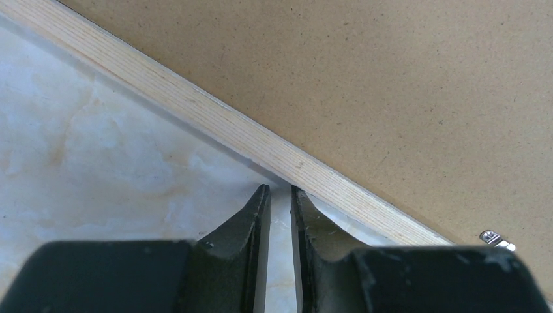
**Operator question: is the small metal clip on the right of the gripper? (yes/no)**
Yes

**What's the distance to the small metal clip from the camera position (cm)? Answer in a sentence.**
The camera is separated from the small metal clip by 16.2 cm.

